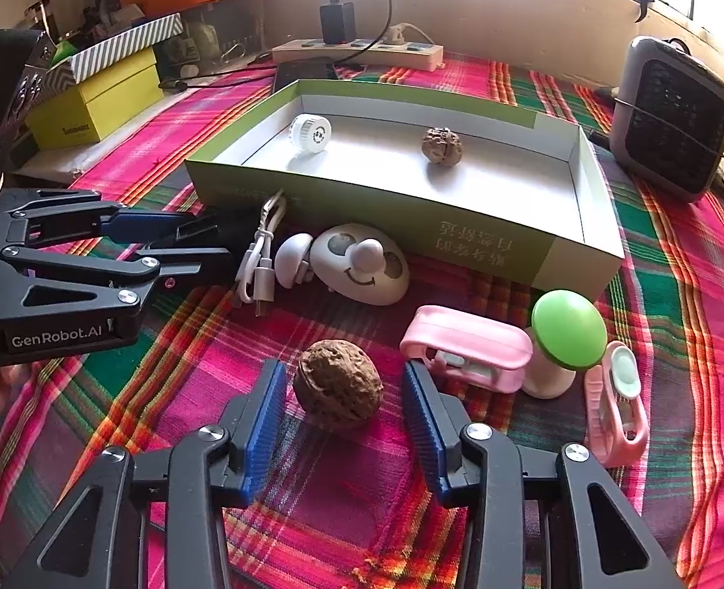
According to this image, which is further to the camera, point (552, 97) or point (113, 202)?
point (552, 97)

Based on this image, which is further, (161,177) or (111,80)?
(111,80)

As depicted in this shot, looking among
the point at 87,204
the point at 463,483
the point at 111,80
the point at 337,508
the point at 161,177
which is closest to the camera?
the point at 463,483

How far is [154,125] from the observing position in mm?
314

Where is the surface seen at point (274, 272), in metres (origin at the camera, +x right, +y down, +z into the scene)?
(-0.039, -0.009, 0.147)

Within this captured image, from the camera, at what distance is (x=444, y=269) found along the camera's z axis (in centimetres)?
16.1

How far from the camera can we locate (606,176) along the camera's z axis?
0.717 ft

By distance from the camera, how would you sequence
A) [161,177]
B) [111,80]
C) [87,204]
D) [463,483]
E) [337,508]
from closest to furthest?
[463,483]
[337,508]
[87,204]
[161,177]
[111,80]

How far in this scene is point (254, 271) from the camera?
0.143 meters

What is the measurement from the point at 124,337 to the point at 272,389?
53 mm

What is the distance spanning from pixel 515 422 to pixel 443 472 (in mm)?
60

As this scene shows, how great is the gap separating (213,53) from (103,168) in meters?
0.331

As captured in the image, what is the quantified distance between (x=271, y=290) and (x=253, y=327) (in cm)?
1.9

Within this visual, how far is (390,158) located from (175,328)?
17.4 cm

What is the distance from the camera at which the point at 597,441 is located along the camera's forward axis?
0.338 feet

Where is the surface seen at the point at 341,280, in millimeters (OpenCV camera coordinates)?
(-8, -6, 138)

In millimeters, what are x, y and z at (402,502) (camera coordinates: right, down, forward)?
(15, 71, 100)

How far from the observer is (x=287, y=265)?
0.142 meters

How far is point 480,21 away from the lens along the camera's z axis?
0.402 metres

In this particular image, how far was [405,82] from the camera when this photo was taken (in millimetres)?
323

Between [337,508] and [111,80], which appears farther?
[111,80]

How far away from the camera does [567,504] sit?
0.054 metres

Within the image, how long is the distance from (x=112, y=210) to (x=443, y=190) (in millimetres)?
191
